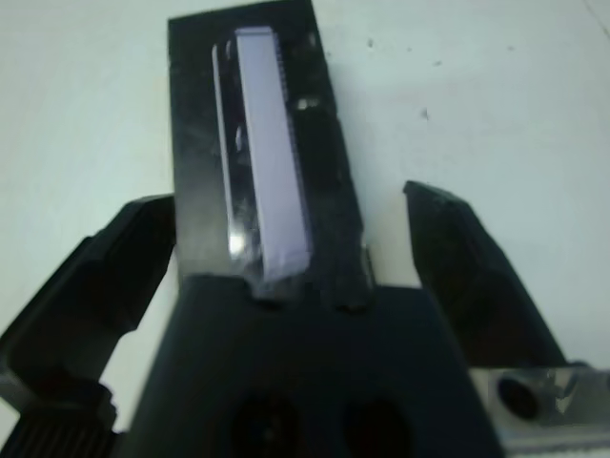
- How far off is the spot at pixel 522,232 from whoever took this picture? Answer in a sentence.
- In this image, the depth of the spot at pixel 522,232 is roughly 4.0in.
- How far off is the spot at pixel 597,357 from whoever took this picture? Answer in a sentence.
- In this image, the depth of the spot at pixel 597,357 is roughly 3.6in.
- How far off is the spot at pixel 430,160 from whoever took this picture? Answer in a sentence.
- In this image, the depth of the spot at pixel 430,160 is roughly 4.3in.
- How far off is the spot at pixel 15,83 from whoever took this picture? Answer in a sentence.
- In this image, the depth of the spot at pixel 15,83 is roughly 5.3in.
